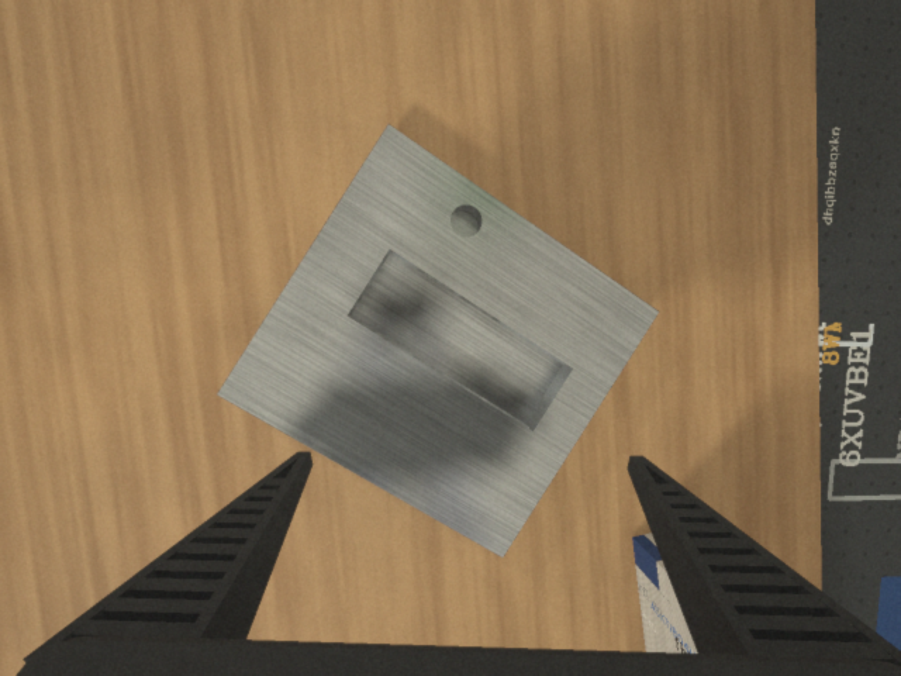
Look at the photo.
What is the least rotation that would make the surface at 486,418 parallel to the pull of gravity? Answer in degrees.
90 degrees
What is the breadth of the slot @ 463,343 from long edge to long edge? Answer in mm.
29mm
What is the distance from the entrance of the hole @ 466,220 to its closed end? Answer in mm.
10mm
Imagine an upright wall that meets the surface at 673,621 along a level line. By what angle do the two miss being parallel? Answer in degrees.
0 degrees
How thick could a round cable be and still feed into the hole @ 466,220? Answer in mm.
12mm
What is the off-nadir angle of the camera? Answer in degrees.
7 degrees
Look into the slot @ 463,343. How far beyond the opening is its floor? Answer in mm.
11mm
